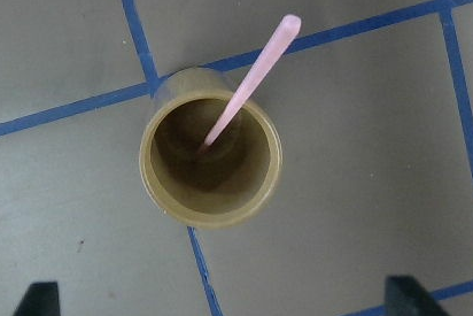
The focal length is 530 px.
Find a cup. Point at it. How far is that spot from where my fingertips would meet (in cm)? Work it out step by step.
Where the fingertips would meet: at (218, 290), depth ≈ 16.0 cm
Cup: at (218, 186), depth ≈ 36.7 cm
Ahead = object depth - fingertip depth = 36.7 - 16.0 = 20.7 cm
Right of the fingertips ≈ 1.5 cm
Down from the fingertips ≈ 0.3 cm
Total distance = √(ahead² + right² + down²) = √(20.7² + 1.5² + 0.3²) = 20.8 cm
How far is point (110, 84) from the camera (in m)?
0.43
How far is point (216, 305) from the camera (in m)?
0.46
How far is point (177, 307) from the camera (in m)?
0.46
